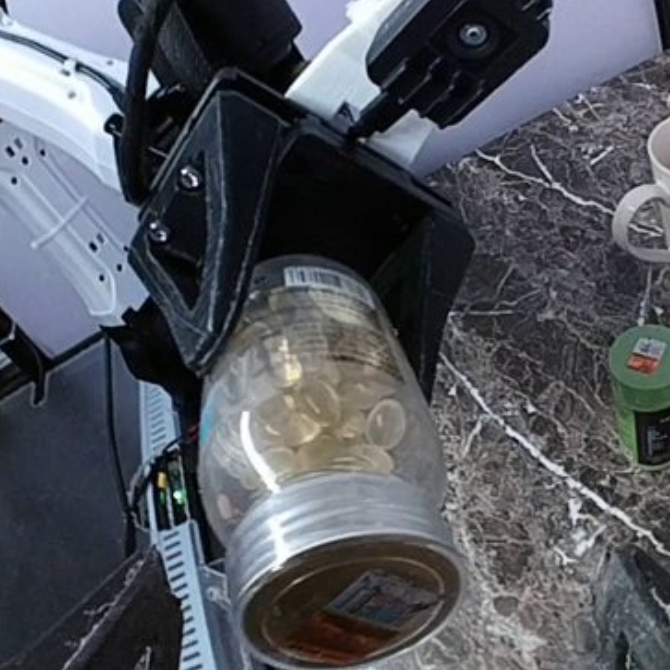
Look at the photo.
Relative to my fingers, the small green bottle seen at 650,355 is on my right.
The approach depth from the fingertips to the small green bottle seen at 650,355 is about 23.5 cm.
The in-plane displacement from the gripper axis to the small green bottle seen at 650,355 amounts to 15.8 cm to the right and 11.4 cm down.
